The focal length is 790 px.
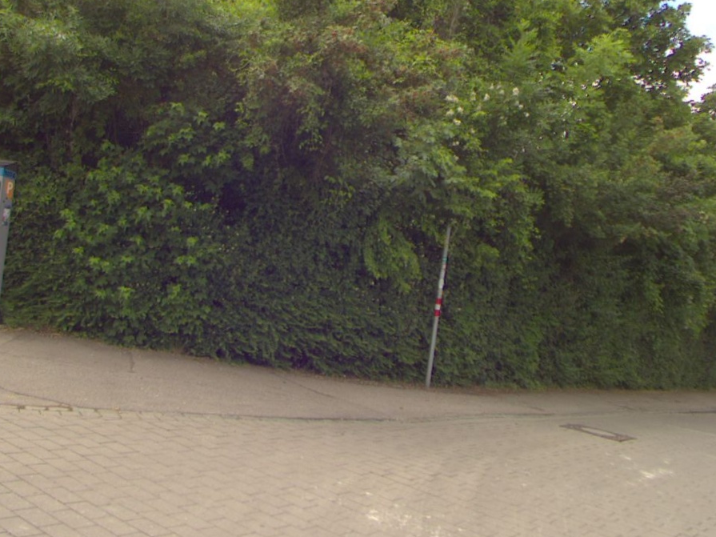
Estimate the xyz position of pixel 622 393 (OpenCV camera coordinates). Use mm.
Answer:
(6099, 2779, 19330)

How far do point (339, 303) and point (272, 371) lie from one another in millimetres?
1375

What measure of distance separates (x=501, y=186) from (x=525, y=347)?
453 cm

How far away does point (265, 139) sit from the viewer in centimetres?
857

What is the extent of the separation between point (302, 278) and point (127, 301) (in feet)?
7.69

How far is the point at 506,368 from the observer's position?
15.0 metres

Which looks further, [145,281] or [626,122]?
[626,122]

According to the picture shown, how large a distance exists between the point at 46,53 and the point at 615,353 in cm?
1517

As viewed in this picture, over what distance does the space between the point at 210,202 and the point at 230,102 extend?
1952mm

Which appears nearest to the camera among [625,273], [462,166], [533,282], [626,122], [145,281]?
[145,281]

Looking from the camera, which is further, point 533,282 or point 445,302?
point 533,282

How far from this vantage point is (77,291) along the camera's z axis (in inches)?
366

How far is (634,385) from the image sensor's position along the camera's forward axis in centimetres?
2057

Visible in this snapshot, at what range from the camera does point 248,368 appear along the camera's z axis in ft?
32.5

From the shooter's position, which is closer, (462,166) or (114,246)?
(114,246)

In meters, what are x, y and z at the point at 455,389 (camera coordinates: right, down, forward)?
(1.54, 1.87, 13.10)

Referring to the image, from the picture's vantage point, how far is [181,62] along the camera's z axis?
928 cm

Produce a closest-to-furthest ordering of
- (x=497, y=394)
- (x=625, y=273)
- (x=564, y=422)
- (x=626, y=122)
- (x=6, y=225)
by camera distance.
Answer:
(x=6, y=225) → (x=564, y=422) → (x=497, y=394) → (x=626, y=122) → (x=625, y=273)

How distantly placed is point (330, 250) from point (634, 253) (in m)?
12.0

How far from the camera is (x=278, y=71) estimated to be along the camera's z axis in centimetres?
807

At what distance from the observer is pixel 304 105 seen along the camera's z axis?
9.01 metres

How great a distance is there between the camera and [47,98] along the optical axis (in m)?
8.96

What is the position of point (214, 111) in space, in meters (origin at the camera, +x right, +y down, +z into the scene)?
(-1.73, -1.82, 9.31)
